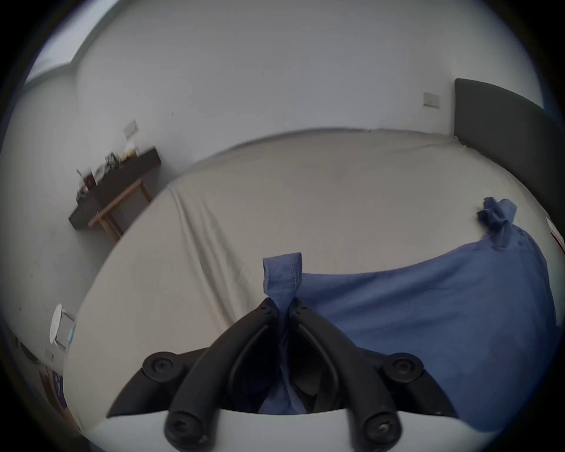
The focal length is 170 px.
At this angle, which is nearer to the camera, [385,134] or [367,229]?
[367,229]

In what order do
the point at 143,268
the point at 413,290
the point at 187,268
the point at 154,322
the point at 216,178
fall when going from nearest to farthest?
the point at 413,290 → the point at 154,322 → the point at 187,268 → the point at 143,268 → the point at 216,178

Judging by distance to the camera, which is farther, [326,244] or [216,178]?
[216,178]

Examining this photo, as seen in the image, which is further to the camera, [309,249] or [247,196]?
[247,196]

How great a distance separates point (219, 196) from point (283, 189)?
0.662 ft

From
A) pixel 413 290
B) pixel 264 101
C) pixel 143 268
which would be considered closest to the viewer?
pixel 413 290

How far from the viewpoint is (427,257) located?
0.19 m

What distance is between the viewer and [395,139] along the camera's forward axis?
0.64 m

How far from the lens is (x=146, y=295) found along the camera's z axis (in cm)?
24.2

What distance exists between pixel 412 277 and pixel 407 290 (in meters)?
0.02

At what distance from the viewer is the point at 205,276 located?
252mm

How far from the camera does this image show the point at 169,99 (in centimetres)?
72.0

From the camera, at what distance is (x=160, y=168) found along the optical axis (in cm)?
105.0

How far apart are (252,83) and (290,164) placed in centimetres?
66.2

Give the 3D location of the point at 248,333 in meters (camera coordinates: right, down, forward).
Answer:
(-0.016, 0.050, 0.068)

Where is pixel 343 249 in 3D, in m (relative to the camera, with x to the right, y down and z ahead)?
(0.091, 0.035, 0.239)

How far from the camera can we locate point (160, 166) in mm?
1039

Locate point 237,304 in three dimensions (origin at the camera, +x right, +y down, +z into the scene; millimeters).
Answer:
(-62, 105, 206)

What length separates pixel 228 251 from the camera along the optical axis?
0.29 meters

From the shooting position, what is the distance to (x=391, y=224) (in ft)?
0.83

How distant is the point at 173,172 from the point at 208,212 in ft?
3.31

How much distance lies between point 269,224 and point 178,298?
8.38 inches

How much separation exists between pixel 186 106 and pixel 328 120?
90.7 cm
